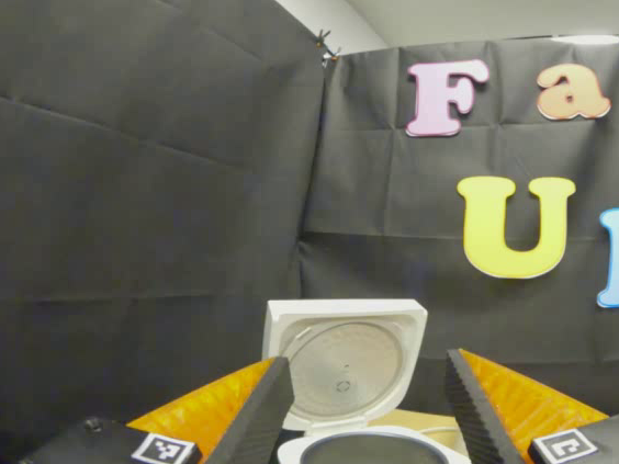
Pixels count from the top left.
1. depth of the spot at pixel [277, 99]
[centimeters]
111.4 centimeters.
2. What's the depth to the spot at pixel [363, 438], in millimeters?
483 millimeters.
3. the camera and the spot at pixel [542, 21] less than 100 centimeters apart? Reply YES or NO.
NO.
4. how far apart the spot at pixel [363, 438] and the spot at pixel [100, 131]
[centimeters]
84.3 centimeters.
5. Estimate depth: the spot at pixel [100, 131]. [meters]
0.647 meters.
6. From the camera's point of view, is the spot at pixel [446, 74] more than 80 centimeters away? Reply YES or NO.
YES.
